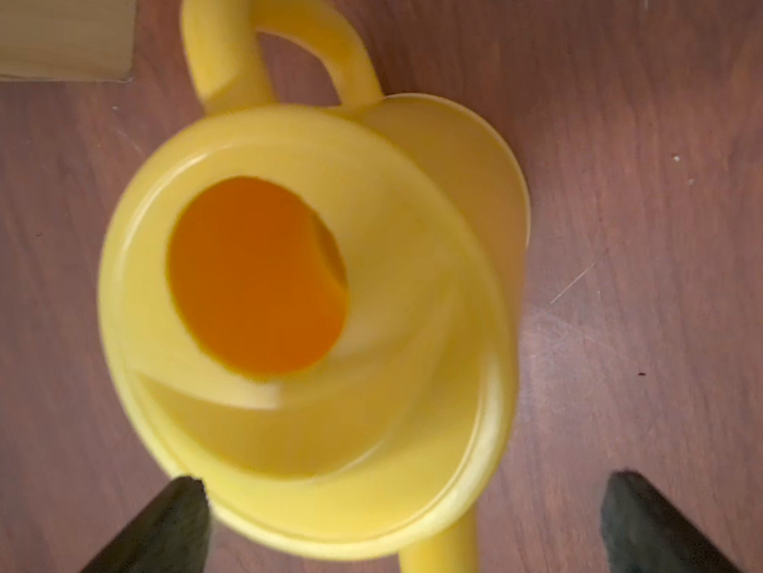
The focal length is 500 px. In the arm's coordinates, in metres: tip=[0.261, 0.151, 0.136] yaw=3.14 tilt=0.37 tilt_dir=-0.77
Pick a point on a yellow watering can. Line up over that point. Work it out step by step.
Yellow watering can: at (327, 452)
Spot straight below the gripper: (426, 467)
Gap right in the picture ≈ -0.021 m
Gap up in the picture ≈ 0.001 m
Picture right, in the arm's axes = (cos(yaw), sin(yaw)) = (cos(3.14), sin(3.14)) = (-1.000, 0.002)
Picture up, in the arm's axes = (-sin(yaw), cos(yaw)) = (-0.002, -1.000)
Move = gap right * picture right + gap up * picture up = -0.021 * (-1.000, 0.002) + 0.001 * (-0.002, -1.000) = (0.021, -0.001) m
Target = tip + move = (0.261, 0.151) + (0.021, -0.001) = (0.282, 0.150) m
Length of the move = sqrt(0.021^2 + (-0.001)^2) = 0.021 m
Already lined up (within 0.02 m)? 0.021 >= 0.02, so no
